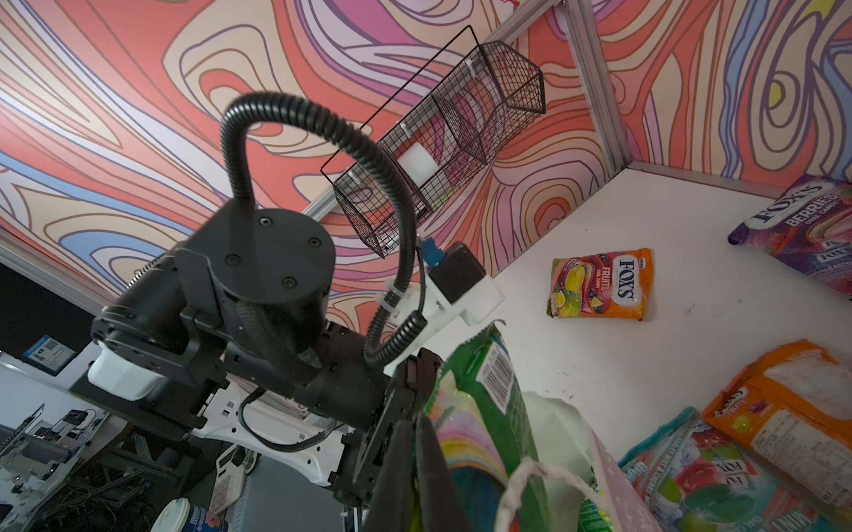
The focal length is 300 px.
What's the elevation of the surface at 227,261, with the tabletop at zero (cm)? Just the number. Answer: 46
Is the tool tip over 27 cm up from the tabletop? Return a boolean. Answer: true
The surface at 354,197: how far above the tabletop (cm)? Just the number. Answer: 33
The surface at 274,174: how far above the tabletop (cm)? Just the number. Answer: 46
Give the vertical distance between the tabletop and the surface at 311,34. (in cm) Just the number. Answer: 57
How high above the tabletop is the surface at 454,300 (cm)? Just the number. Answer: 35
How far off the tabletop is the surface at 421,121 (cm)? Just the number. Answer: 36
